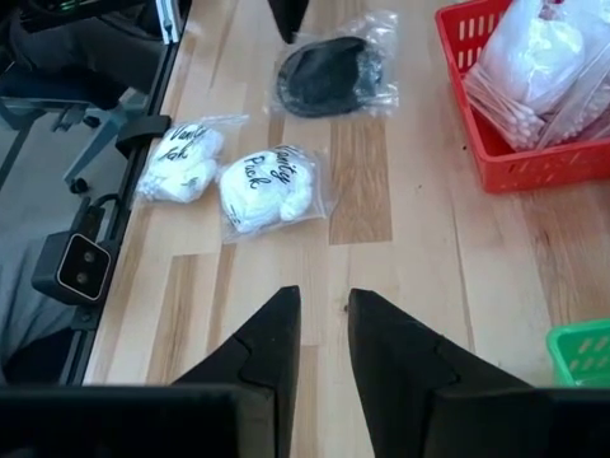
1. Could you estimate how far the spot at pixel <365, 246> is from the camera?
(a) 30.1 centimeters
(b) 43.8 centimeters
a
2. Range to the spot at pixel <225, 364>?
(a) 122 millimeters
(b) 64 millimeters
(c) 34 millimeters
b
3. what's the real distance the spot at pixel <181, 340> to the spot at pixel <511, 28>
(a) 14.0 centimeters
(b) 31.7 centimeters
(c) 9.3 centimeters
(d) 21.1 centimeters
b
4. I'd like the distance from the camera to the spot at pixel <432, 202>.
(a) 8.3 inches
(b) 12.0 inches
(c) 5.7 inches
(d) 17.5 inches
b
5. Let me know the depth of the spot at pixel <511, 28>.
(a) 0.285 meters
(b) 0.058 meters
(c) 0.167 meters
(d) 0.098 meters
a
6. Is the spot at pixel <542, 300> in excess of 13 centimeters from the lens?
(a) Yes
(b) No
a
